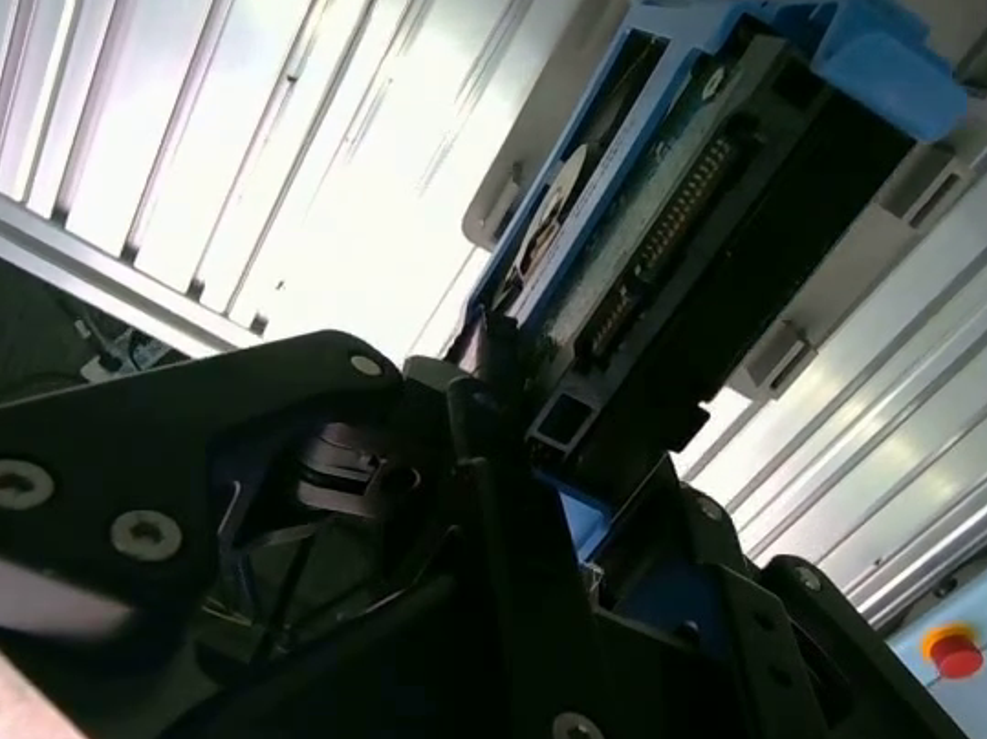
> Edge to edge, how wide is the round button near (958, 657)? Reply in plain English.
The round button near (958, 657) is approximately 28 mm in width.
